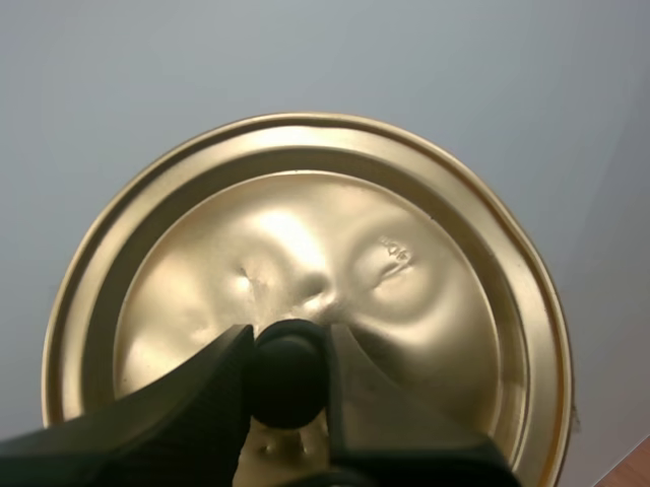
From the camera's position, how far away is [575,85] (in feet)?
1.16

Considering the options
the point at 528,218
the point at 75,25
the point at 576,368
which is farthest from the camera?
the point at 576,368

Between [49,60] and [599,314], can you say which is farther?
[599,314]

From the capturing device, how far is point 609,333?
0.45 meters

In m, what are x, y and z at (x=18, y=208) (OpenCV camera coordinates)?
(-0.246, -0.023, 0.311)

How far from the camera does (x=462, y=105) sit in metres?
0.33

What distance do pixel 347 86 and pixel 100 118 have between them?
0.20 m

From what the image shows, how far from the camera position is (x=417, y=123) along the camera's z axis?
1.060 feet

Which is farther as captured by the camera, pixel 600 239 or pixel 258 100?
pixel 600 239

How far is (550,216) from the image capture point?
38.1 cm

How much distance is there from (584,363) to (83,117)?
560mm

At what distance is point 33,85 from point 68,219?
0.357 feet

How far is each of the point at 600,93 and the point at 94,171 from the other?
44.8cm

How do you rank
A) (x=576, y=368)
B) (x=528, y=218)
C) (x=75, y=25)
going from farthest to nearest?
(x=576, y=368), (x=528, y=218), (x=75, y=25)

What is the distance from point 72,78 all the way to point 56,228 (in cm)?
11.9

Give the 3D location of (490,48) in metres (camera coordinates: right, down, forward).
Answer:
(0.132, -0.157, 0.324)

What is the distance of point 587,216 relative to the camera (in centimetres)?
39.5

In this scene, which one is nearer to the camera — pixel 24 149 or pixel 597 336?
pixel 24 149

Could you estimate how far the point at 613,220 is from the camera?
0.41m

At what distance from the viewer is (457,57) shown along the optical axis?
0.32 metres

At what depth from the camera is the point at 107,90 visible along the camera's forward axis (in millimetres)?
309

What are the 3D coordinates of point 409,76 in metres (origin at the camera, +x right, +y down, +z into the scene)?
(0.063, -0.128, 0.313)

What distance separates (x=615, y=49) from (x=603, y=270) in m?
0.22
